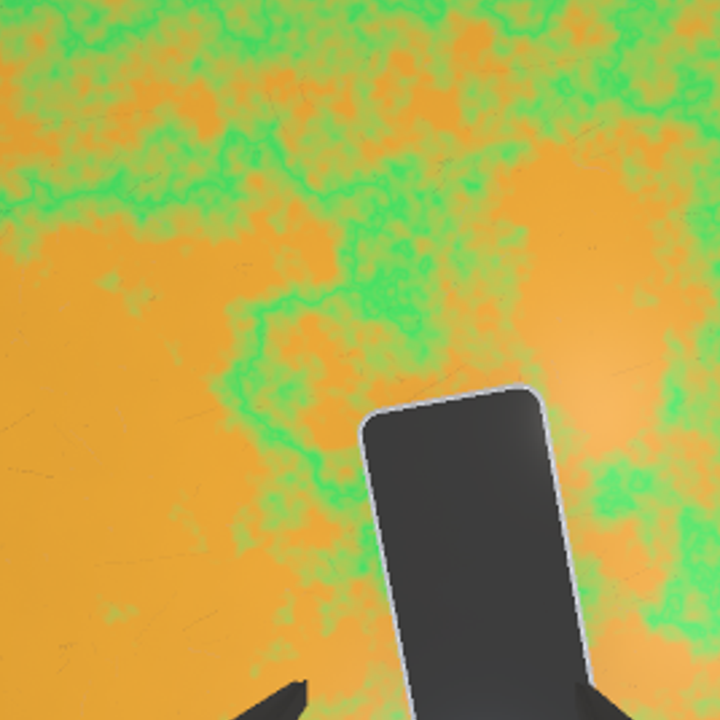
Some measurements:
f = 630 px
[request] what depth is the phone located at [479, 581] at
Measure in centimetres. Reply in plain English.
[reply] Approximately 22 centimeters.
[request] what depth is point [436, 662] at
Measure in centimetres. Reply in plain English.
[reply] Approximately 22 centimeters.
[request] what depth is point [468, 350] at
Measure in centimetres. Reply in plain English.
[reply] Approximately 24 centimeters.
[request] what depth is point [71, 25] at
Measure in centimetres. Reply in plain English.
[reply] Approximately 29 centimeters.
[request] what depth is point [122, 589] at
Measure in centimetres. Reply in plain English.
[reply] Approximately 26 centimeters.
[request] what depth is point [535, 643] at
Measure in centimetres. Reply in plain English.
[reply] Approximately 21 centimeters.
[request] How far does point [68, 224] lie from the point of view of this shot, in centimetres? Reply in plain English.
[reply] Roughly 28 centimeters.
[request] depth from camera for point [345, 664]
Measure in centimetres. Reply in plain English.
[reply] It's roughly 23 centimeters from the lens.
